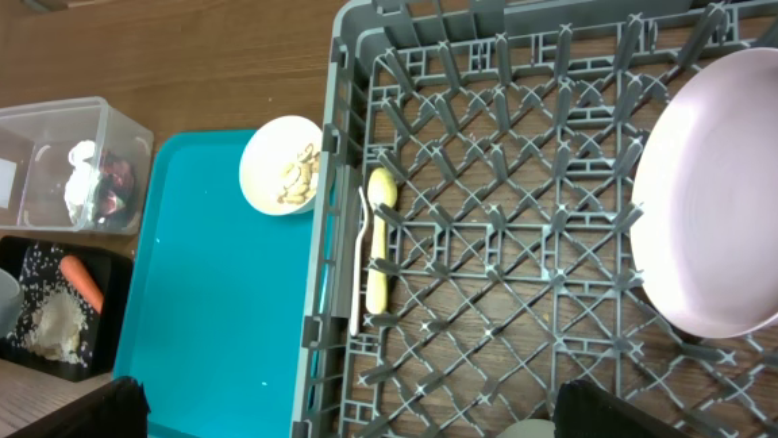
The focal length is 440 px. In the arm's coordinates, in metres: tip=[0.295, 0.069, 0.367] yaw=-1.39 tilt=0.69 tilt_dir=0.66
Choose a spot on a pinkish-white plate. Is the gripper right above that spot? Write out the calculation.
Pinkish-white plate: at (709, 187)
Going straight down, the gripper lands at: (484, 338)
Error right in the picture ≈ 0.166 m
Error up in the picture ≈ 0.111 m
Picture right, in the arm's axes = (cos(yaw), sin(yaw)) = (cos(-1.39), sin(-1.39)) = (0.180, -0.984)
Picture up, in the arm's axes = (-sin(yaw), cos(yaw)) = (0.984, 0.180)
Move = error right × picture right + error up × picture up = 0.166 × (0.180, -0.984) + 0.111 × (0.984, 0.180) = (0.139, -0.143) m
Goal = tip + move = (0.295, 0.069) + (0.139, -0.143) = (0.434, -0.074) m
Length of the move = √(0.139² + (-0.143)²) = 0.199 m
Lined up (within 0.02 m)? 0.199 ≥ 0.02, so no
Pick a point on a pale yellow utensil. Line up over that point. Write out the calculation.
Pale yellow utensil: at (382, 193)
Going straight down, the gripper lands at: (484, 338)
Error right in the picture ≈ -0.096 m
Error up in the picture ≈ 0.149 m
Picture right, in the arm's axes = (cos(yaw), sin(yaw)) = (cos(-1.39), sin(-1.39)) = (0.180, -0.984)
Picture up, in the arm's axes = (-sin(yaw), cos(yaw)) = (0.984, 0.180)
Move = error right × picture right + error up × picture up = -0.096 × (0.180, -0.984) + 0.149 × (0.984, 0.180) = (0.129, 0.121) m
Goal = tip + move = (0.295, 0.069) + (0.129, 0.121) = (0.424, 0.190) m
Length of the move = √(0.129² + 0.121²) = 0.177 m
Lined up to begin with (within 0.02 m)? 0.177 ≥ 0.02, so no
